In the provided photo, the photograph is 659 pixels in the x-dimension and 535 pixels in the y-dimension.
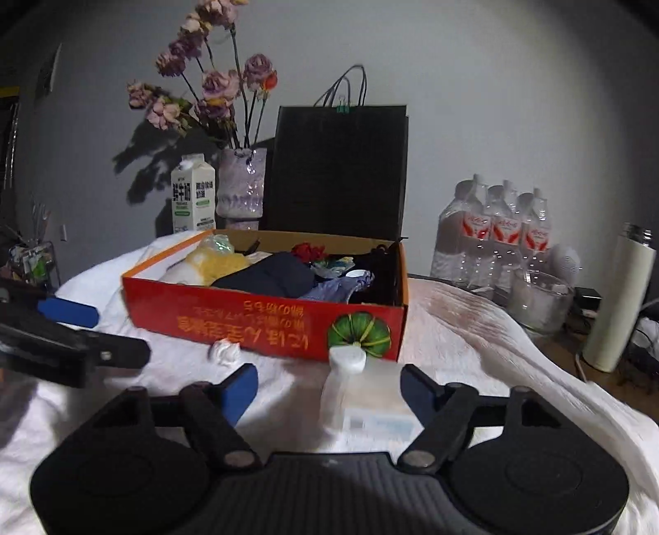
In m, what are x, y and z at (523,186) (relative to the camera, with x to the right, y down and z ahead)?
(0.377, -0.215, 0.486)

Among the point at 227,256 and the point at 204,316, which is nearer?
the point at 204,316

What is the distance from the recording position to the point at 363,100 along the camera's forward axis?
1.738ft

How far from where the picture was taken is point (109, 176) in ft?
2.788

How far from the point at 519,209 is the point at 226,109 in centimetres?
57.5

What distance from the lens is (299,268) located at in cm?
38.4

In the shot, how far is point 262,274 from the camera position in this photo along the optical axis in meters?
0.348

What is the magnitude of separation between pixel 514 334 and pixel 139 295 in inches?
16.26

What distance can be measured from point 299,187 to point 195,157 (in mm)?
242

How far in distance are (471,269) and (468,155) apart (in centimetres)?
23.1

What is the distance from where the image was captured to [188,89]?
0.627 m

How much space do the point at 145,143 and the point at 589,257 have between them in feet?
4.040

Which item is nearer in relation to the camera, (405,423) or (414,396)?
(414,396)

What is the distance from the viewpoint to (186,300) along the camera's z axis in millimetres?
290

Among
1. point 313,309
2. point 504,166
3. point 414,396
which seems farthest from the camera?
point 504,166

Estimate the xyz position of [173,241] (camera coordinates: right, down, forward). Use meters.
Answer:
(-0.261, -0.091, 0.459)

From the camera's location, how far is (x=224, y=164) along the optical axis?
1.818 ft

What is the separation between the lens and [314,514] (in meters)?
0.042

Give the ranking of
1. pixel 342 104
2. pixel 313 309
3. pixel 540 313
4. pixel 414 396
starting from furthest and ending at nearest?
pixel 342 104
pixel 540 313
pixel 313 309
pixel 414 396

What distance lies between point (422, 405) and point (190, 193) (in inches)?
23.37

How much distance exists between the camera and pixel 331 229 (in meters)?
0.544

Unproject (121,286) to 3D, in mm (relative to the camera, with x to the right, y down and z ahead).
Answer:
(-307, -15, 376)

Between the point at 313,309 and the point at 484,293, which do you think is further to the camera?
the point at 484,293
